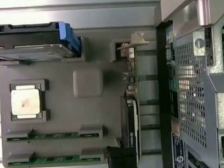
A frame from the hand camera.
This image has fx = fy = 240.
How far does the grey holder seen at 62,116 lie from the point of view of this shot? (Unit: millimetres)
About 370 millimetres from the camera.
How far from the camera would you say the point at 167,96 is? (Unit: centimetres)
Maybe 36.4 centimetres.
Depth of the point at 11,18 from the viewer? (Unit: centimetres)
Maybe 37.1 centimetres.
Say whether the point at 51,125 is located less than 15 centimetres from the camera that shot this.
no
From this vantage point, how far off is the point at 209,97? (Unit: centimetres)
It's 22.5 centimetres away.
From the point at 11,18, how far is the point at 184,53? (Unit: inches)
Roughly 10.8 inches in a straight line.
